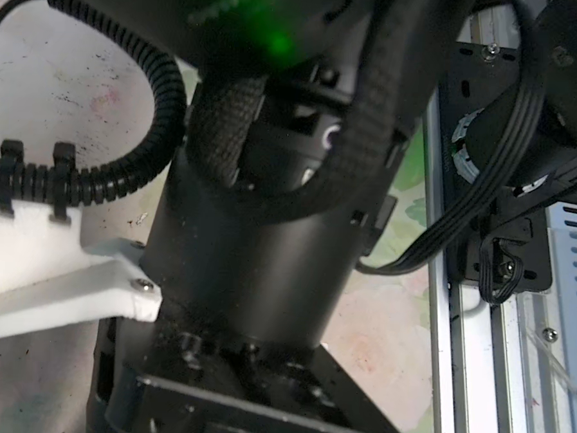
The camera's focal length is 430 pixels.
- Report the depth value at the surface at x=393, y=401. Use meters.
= 0.331
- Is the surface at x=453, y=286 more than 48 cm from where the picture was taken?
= nope
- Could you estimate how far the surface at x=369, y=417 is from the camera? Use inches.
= 4.4
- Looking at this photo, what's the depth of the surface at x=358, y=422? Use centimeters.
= 10.8
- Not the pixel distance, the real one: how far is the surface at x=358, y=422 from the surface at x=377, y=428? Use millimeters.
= 5
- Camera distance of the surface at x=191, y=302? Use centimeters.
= 11.0
